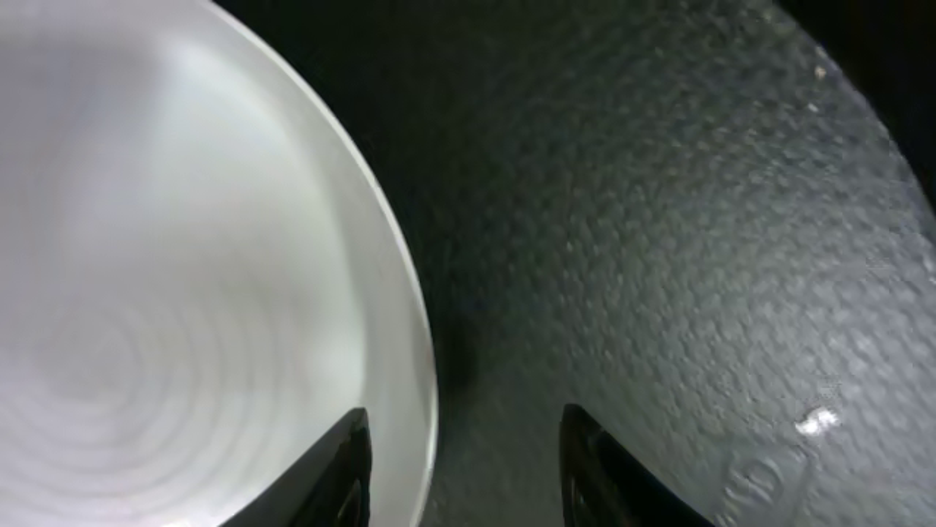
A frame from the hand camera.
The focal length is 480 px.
1. Operator question: how far should I jog the arm left/right and up/down to center on the round black tray at pixel (660,220)?
A: right: 47 mm and up: 31 mm
B: left: 47 mm and up: 31 mm
C: right: 47 mm and down: 31 mm
D: left: 47 mm and down: 31 mm
A
2. depth of the round black tray at pixel (660,220)
A: 68 mm
B: 115 mm
B
